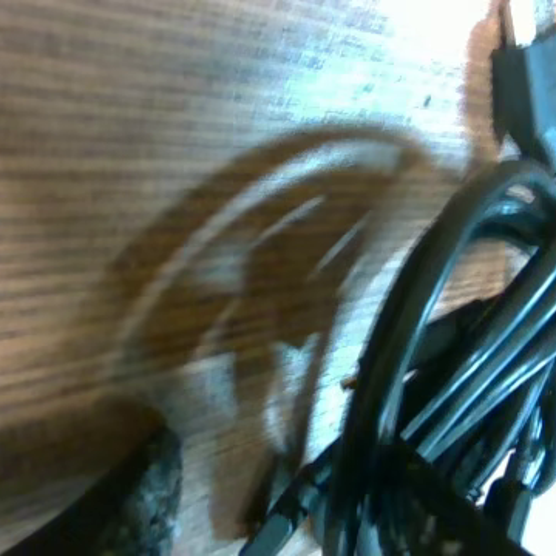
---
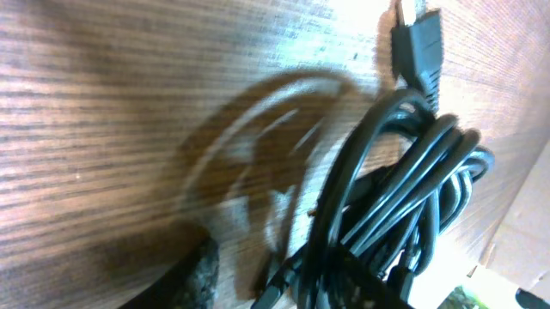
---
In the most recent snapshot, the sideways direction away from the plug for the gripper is left.
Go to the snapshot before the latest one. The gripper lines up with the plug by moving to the right.
